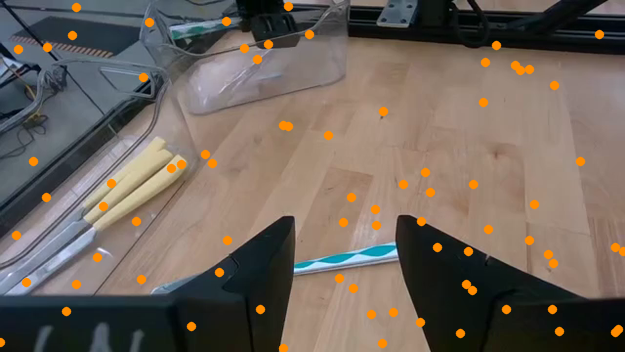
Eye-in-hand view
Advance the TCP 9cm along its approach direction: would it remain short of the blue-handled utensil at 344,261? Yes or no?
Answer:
Yes
